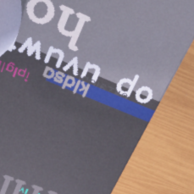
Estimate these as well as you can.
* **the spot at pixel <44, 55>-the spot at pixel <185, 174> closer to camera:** spot at pixel <44, 55>
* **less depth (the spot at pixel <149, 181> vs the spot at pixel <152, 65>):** spot at pixel <152, 65>
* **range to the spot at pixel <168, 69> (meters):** 0.201
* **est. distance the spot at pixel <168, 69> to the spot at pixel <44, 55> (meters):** 0.084
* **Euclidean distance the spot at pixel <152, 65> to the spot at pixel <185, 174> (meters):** 0.936
